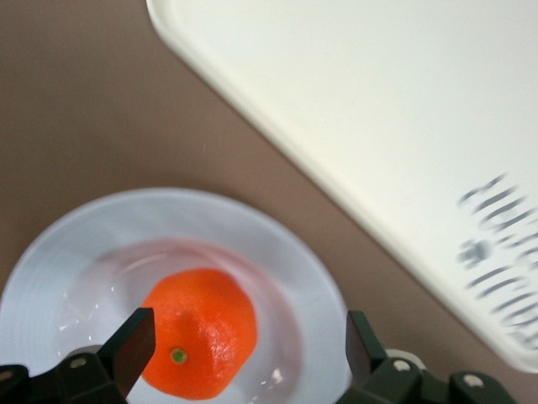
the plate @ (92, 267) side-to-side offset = Left by 0.10 m.
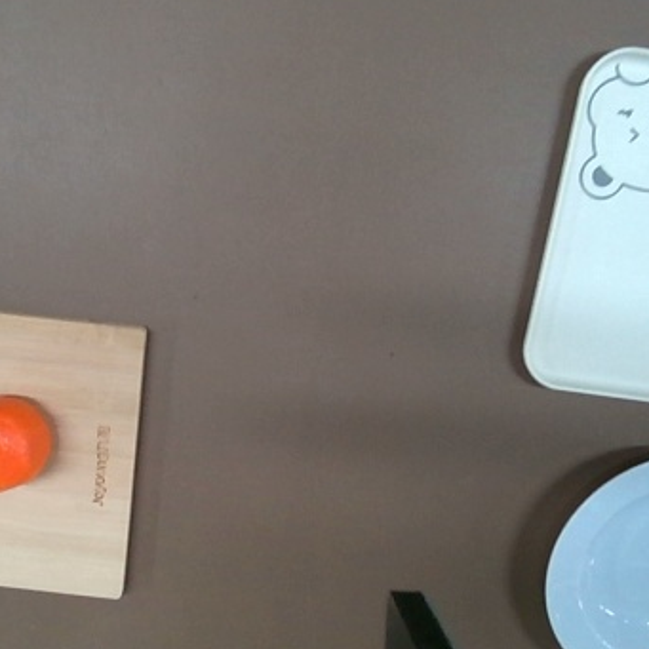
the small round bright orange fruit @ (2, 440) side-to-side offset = Left by 0.15 m.
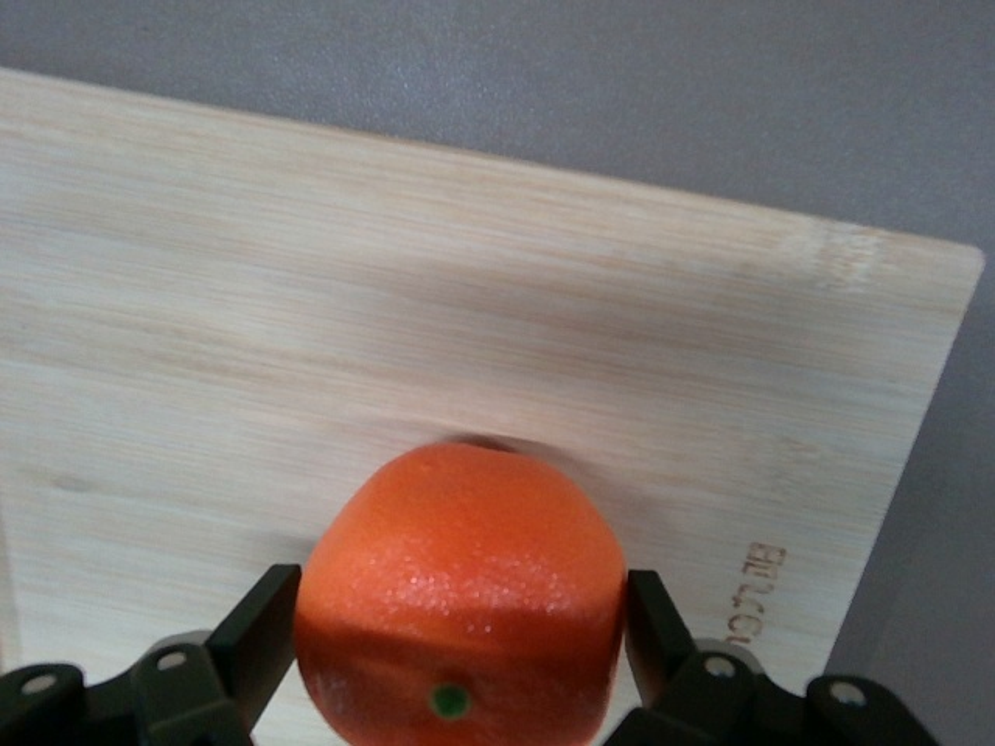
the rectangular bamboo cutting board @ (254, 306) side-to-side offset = Left by 0.05 m.
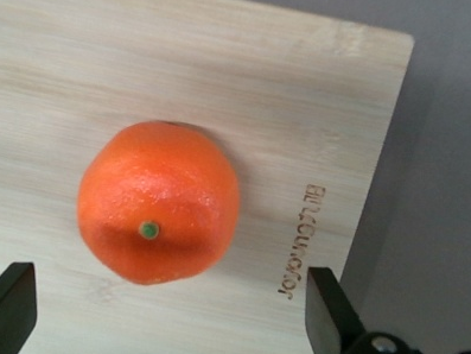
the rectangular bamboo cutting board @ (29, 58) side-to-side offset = Left by 0.08 m.
